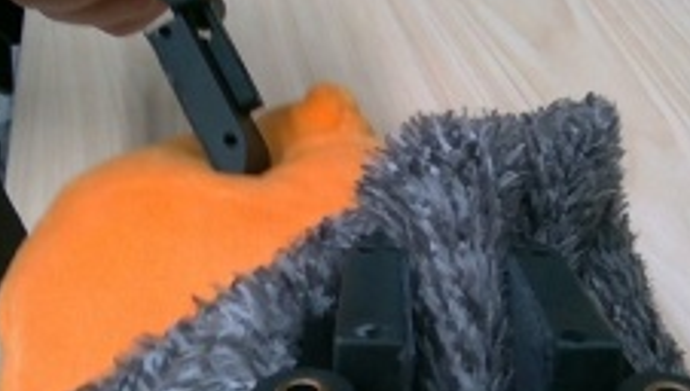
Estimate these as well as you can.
Tell me: the point at (x=664, y=236) or the point at (x=300, y=190), which is nearer the camera? Answer: the point at (x=300, y=190)
Tell me: the point at (x=392, y=273) or the point at (x=682, y=19), which is nearer the camera? Answer: the point at (x=392, y=273)
Tell me: the point at (x=114, y=148) or the point at (x=4, y=288), which is nearer the camera? Answer: the point at (x=4, y=288)
Depth of the point at (x=93, y=10) from the viewer? Answer: 8.0 inches
how far the point at (x=392, y=273) from the point at (x=664, y=236) Answer: 6.4 inches
